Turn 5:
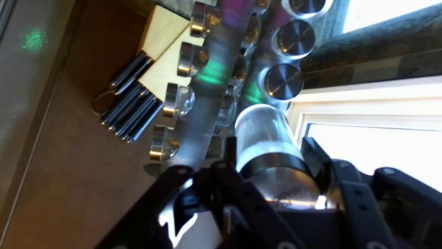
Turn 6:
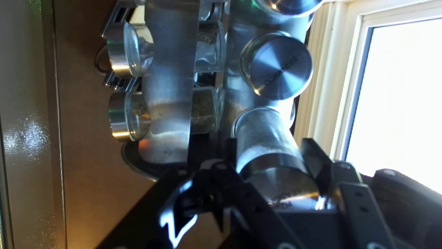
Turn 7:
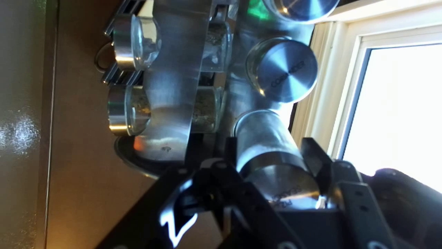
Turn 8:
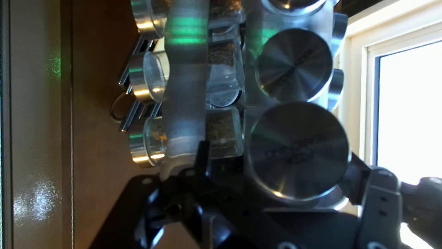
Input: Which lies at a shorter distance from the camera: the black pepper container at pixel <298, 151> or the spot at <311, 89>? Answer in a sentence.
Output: Checking the black pepper container at pixel <298, 151> against the spot at <311, 89>, the one with less depth is the black pepper container at pixel <298, 151>.
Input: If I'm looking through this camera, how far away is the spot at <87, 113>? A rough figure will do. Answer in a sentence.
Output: The photo places the spot at <87, 113> at a depth of 554 mm.
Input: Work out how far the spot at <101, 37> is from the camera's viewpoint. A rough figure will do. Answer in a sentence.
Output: The camera sees the spot at <101, 37> at a depth of 556 mm.
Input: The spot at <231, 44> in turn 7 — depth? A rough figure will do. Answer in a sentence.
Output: Relative to the camera, the spot at <231, 44> in turn 7 sits at a depth of 237 mm.
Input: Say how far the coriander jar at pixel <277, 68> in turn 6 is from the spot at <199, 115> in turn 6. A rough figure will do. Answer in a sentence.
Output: Measured point to point, the coriander jar at pixel <277, 68> in turn 6 and the spot at <199, 115> in turn 6 are 85 mm apart.
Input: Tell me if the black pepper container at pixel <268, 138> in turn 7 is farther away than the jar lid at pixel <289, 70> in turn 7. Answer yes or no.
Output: No
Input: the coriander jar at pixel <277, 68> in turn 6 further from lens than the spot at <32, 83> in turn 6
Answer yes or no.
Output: No
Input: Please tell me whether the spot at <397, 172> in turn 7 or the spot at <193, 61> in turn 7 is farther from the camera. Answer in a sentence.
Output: Looking at the spot at <397, 172> in turn 7 and the spot at <193, 61> in turn 7, the one further back is the spot at <193, 61> in turn 7.
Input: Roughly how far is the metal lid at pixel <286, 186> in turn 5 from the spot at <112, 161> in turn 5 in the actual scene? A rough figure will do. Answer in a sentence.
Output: The segment joining the metal lid at pixel <286, 186> in turn 5 and the spot at <112, 161> in turn 5 has a length of 616 mm.
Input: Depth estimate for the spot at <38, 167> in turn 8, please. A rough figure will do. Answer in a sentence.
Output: From the lens, the spot at <38, 167> in turn 8 is about 544 mm away.
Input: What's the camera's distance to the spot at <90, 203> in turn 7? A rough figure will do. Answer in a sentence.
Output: Relative to the camera, the spot at <90, 203> in turn 7 sits at a depth of 622 mm.
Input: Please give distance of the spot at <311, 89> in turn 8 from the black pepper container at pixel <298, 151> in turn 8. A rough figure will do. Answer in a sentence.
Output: The estimated distance from the black pepper container at pixel <298, 151> in turn 8 to the spot at <311, 89> in turn 8 is 52 mm.
